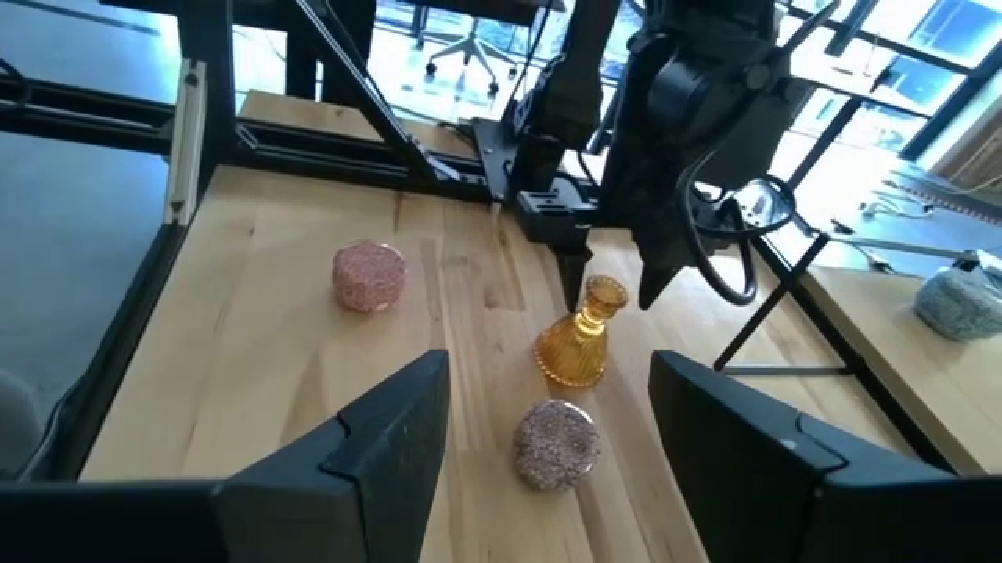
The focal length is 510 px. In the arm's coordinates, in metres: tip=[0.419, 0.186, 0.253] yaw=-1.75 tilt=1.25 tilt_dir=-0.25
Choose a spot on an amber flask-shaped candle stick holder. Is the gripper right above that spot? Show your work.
Amber flask-shaped candle stick holder: at (572, 343)
Spot straight below the gripper: below the image
Offset right in the image: about 0.098 m
Offset up in the image: about 0.243 m
Image right, in the arm's axes = (cos(yaw), sin(yaw)) = (cos(-1.75), sin(-1.75)) = (-0.178, -0.984)
Image up, in the arm's axes = (-sin(yaw), cos(yaw)) = (0.984, -0.178)
Move = offset right * image right + offset up * image up = 0.098 * (-0.178, -0.984) + 0.243 * (0.984, -0.178) = (0.222, -0.140) m
Goal = tip + move = (0.419, 0.186) + (0.222, -0.140) = (0.641, 0.046) m
Length of the move = sqrt(0.222^2 + (-0.140)^2) = 0.262 m
Lined up (within 0.02 m)? 0.262 >= 0.02, so no
